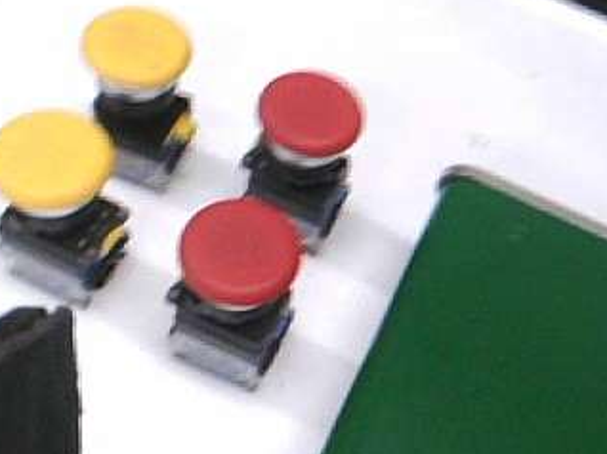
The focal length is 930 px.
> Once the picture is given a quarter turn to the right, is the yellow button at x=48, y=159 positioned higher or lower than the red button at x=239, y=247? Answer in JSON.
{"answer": "higher"}
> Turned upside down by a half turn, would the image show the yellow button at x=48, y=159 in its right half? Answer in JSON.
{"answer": "yes"}
